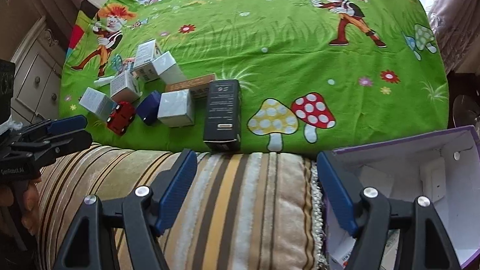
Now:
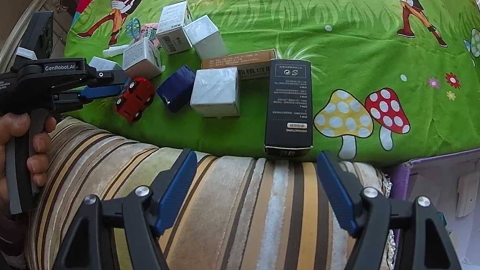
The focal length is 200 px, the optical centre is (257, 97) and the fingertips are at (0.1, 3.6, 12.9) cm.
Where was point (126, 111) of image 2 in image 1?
[114, 127]
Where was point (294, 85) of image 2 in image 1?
[224, 98]
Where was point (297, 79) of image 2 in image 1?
[227, 93]
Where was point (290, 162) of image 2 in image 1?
[225, 154]
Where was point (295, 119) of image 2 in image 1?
[223, 121]
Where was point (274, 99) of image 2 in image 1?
[209, 109]
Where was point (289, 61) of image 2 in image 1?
[222, 81]
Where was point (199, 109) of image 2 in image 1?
[164, 121]
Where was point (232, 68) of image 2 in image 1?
[185, 89]
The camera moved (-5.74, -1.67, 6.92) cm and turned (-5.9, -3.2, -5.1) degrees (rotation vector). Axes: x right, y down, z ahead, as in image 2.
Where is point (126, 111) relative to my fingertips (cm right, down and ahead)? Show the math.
Same point in image 1: (114, 127)
Lens distortion: too large to triangulate
Depth by eye ≈ 20.5 cm
Right of the camera ≈ -15.9 cm
Down from the camera ≈ 1.7 cm
Offset = (right, down, depth) − fingertips = (-15.9, 1.7, 20.5) − (0.1, 3.6, 12.9) = (-16.0, -1.9, 7.6) cm
Between the fingers? no
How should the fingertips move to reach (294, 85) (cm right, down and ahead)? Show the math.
Same point in image 1: (224, 98)
Lens distortion: small
Corrected for the turn = (224, 98) rotated by (5.9, 3.2, 5.1) degrees = (236, 75)
Shift in x = 236 − 294 = -58 px
Pixels from centre = 236 − 257 = -21 px
Depth = (focal length × move right − pixels from centre × move ahead) ÷ shift = (200 × (-5.74) − (-21) × 6.92) ÷ (-58) = (-1148 − (-145.32)) ÷ (-58) = -1002.68 ÷ (-58) = 17.3 cm
Right of the camera = (x − centre x) × depth ÷ focal length = (294 − 257) × 17.3 ÷ 200 = 3.2 cm
Down from the camera = (y − centre y) × depth ÷ focal length = (85 − 97) × 17.3 ÷ 200 = -1.0 cm
Offset = (right, down, depth) − fingertips = (3.2, -1.0, 17.3) − (0.1, 3.6, 12.9) = (3.1, -4.6, 4.4) cm
Between the fingers? no
